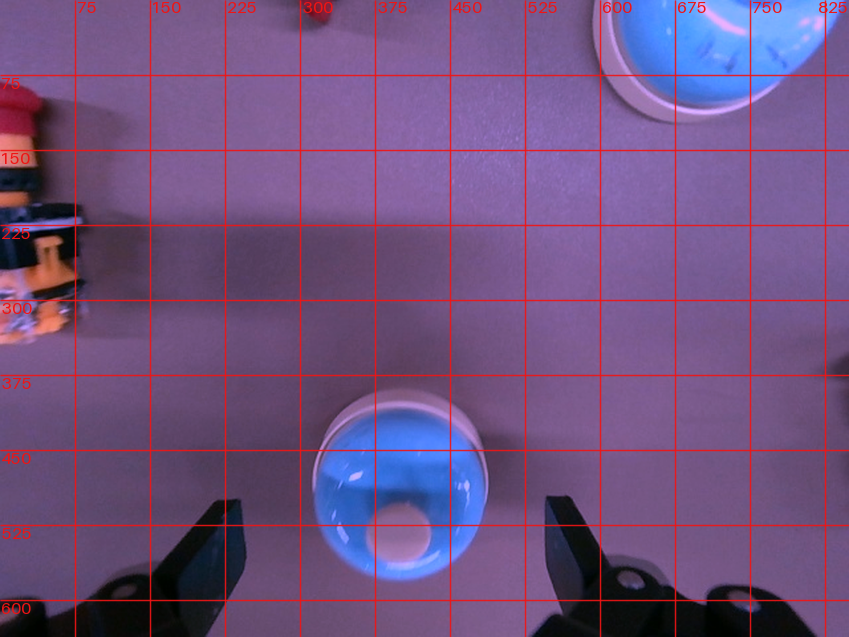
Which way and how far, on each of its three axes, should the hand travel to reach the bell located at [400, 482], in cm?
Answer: right 0.2 centimetres; up 0.9 centimetres; back 0.1 centimetres
